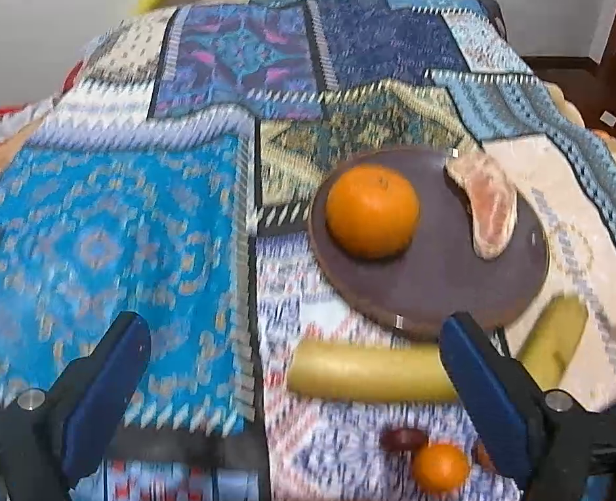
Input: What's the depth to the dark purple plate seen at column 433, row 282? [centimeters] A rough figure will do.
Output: It's roughly 28cm from the lens.
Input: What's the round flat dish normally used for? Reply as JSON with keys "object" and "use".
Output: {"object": "plate", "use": "serving or holding food"}
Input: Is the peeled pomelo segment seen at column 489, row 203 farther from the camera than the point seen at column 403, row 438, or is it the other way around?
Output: The peeled pomelo segment is further away.
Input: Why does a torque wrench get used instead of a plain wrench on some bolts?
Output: It lets you tighten the bolt to a specified torque so it's neither too loose nor overtightened.
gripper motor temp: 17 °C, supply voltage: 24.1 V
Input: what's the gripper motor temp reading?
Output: 17 °C
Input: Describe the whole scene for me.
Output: A dark round plate holding an orange fruit and a pale pinkish peeled segment sits on a colourful patchwork cloth. Near it are yellowish tube-like objects, a small orange fruit and a small dark red oval item. Two dark gripper fingers with blue inner pads come in from the bottom corners.
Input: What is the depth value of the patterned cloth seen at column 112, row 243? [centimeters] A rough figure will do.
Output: The depth is 28cm.
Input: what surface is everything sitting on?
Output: a patterned patchwork cloth
